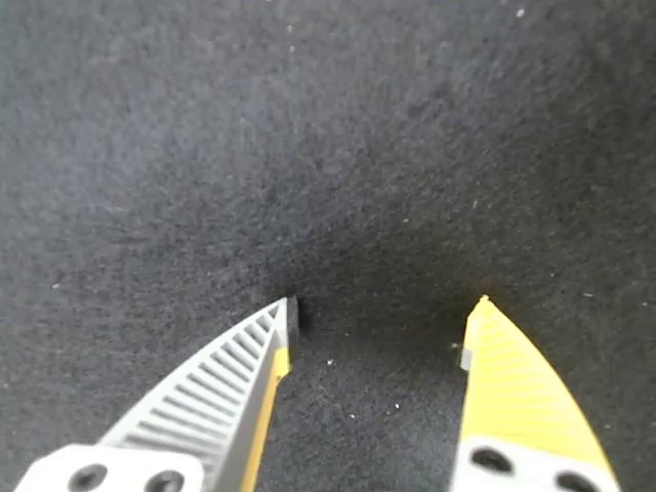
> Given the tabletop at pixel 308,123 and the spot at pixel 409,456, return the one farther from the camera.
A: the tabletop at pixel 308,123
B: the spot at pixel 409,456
B: the spot at pixel 409,456
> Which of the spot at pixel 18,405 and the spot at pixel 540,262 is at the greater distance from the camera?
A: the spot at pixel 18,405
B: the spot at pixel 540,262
A: the spot at pixel 18,405
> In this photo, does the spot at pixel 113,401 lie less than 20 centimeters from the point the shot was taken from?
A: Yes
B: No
A: Yes
